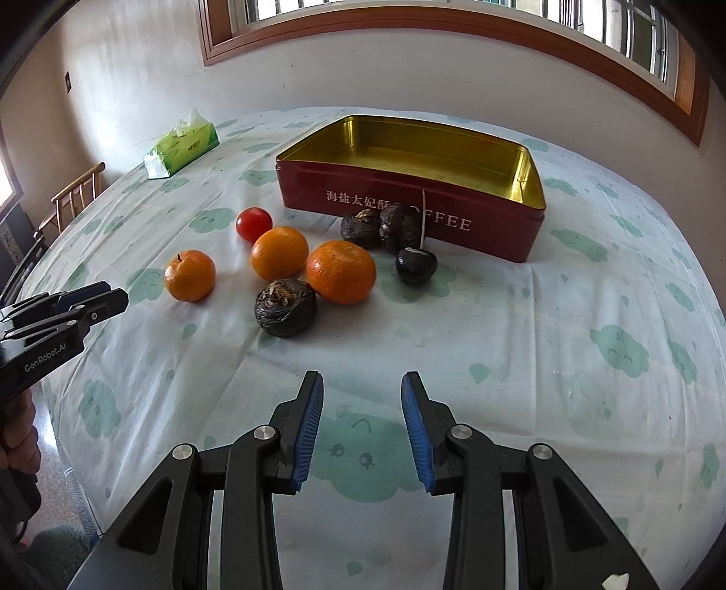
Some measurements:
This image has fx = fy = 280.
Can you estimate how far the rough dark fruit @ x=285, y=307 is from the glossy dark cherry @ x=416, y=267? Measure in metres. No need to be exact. About 0.08 m
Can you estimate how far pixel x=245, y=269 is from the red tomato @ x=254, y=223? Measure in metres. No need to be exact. About 0.04 m
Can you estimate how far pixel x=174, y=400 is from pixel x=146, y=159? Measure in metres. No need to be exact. About 0.49 m
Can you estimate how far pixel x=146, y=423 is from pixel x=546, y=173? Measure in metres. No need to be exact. About 0.53 m
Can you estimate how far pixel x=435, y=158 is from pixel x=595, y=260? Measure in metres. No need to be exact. About 0.23 m
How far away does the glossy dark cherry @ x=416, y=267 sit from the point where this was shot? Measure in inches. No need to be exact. About 7 in
